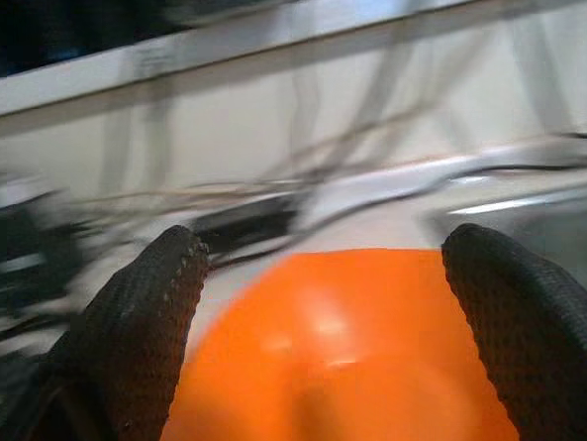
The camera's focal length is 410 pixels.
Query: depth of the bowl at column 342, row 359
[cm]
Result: 26.4 centimeters.
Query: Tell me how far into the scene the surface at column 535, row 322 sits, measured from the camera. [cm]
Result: 6.6 centimeters.
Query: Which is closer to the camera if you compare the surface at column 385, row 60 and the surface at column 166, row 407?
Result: The surface at column 166, row 407.
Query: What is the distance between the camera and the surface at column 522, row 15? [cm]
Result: 41.8 centimeters.
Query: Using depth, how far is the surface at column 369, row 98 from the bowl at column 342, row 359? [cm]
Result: 30.3 centimeters.
